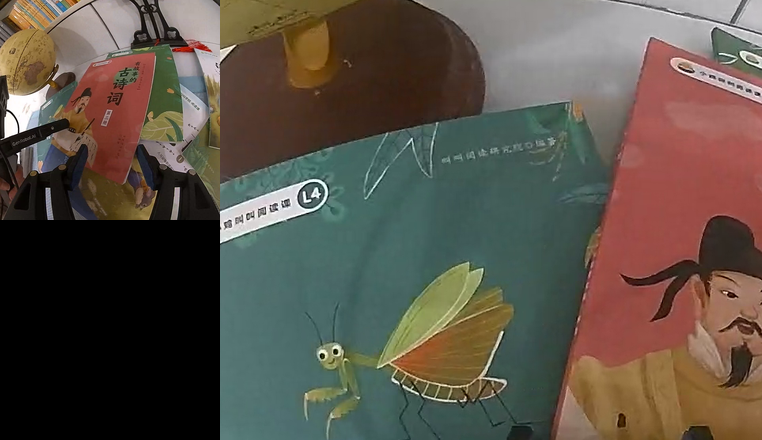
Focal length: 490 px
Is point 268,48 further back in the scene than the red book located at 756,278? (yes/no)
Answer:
Yes
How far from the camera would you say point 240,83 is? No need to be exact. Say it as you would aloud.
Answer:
Twenty centimetres
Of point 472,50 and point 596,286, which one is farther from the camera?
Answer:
Point 472,50
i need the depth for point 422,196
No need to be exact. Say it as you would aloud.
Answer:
Sixteen centimetres
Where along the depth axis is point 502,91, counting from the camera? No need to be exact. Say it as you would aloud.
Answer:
Twenty-one centimetres
